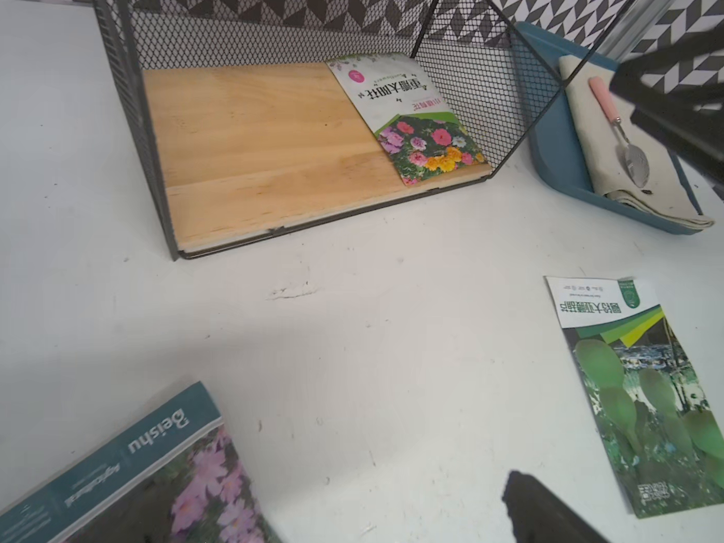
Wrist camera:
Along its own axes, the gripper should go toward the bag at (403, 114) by 8 cm to the right and 7 cm up.
